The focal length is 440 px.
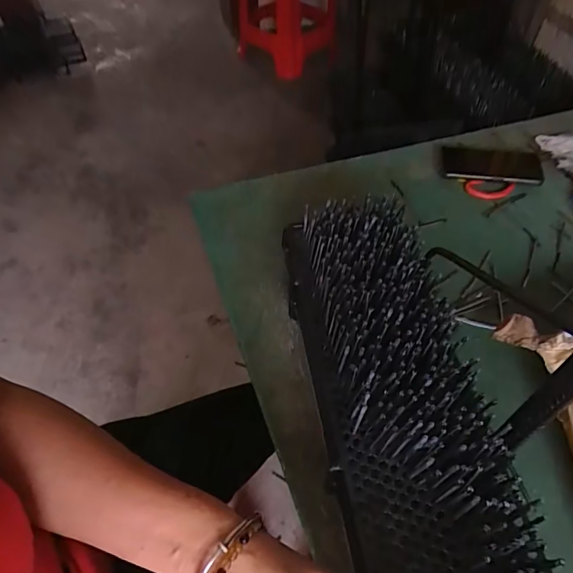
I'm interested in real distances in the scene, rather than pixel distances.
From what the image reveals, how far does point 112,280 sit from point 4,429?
1270mm

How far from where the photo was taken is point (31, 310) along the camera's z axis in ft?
4.593

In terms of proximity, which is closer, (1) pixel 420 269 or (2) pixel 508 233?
(1) pixel 420 269

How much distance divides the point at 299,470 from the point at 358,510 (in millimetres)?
110

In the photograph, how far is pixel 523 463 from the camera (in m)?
0.444

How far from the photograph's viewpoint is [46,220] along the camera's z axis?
180.0 centimetres

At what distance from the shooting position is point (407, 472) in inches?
13.85

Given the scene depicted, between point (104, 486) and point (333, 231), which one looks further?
point (333, 231)

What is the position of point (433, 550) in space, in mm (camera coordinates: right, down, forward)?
(114, 204, 316)

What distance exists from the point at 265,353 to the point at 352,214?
19.4 cm

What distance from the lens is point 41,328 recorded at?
4.475 feet

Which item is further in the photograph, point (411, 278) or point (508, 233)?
point (508, 233)

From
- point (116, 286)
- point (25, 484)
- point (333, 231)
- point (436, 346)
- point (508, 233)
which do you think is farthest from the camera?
point (116, 286)

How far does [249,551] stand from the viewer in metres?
0.271

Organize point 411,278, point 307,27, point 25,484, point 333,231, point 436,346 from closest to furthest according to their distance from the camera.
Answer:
point 25,484, point 436,346, point 411,278, point 333,231, point 307,27

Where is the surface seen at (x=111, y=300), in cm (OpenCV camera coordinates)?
(-53.1, 4.7, 139.2)

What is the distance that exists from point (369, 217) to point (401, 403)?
0.224 metres

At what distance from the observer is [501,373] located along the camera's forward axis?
55.5 centimetres

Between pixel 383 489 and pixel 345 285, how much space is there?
7.58 inches

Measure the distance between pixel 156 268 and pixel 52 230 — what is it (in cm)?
51.2

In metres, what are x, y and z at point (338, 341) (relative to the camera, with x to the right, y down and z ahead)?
(0.049, 0.052, 0.408)

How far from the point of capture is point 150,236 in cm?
156.3

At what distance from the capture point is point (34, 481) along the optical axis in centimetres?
30.5
